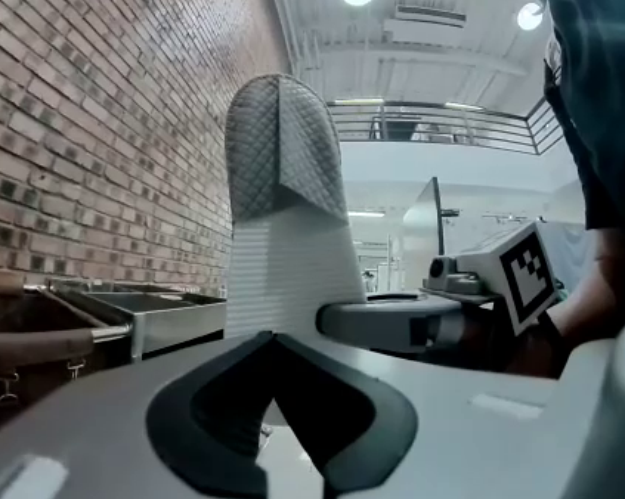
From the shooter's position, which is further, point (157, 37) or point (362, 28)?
point (362, 28)

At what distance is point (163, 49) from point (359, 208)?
3.897 m

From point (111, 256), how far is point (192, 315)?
505 millimetres

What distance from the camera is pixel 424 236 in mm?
1533

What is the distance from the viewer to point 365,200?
3.769m

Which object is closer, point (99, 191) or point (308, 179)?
point (308, 179)

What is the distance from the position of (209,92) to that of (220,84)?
0.201 meters

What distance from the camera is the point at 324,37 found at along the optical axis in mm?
3337

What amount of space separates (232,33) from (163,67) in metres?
1.125

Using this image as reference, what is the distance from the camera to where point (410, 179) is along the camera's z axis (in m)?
2.898

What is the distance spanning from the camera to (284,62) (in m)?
3.078

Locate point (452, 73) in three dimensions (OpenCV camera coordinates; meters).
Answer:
(3.367, -3.839, 3.871)

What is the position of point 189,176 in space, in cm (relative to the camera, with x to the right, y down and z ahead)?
(-67.7, -40.7, 107.6)

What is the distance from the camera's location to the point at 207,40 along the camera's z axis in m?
0.999

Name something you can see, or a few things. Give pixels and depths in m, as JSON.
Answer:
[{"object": "slipper", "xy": [285, 201], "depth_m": 0.169}]

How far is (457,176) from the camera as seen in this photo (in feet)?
9.373

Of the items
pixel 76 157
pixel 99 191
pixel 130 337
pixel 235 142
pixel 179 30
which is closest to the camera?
pixel 235 142

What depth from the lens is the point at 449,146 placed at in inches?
114.37
